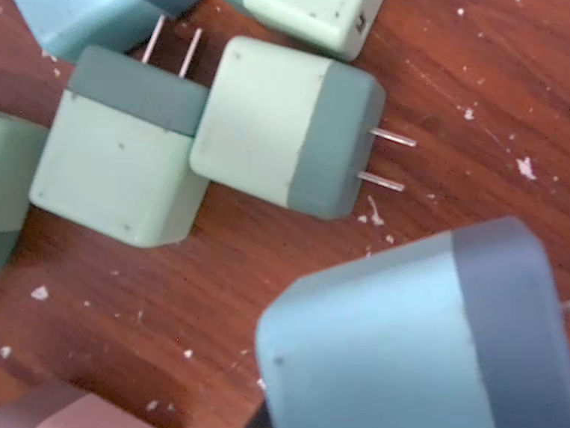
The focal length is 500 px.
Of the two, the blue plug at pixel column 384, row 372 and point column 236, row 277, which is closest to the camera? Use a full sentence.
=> The blue plug at pixel column 384, row 372 and point column 236, row 277 differ in depth, and the closer of them is the blue plug at pixel column 384, row 372.
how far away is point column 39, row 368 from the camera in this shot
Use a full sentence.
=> Point column 39, row 368 sits 20.7 cm from the camera.
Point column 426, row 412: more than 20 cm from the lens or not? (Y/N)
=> N
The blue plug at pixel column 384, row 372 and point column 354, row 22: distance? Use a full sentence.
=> The vector from the blue plug at pixel column 384, row 372 to point column 354, row 22 has a length of 10.8 cm.
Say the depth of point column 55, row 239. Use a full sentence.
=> Point column 55, row 239 has a depth from the camera of 20.7 cm.
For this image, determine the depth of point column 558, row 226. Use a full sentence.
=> Point column 558, row 226 appears at a camera distance of 15.5 cm.
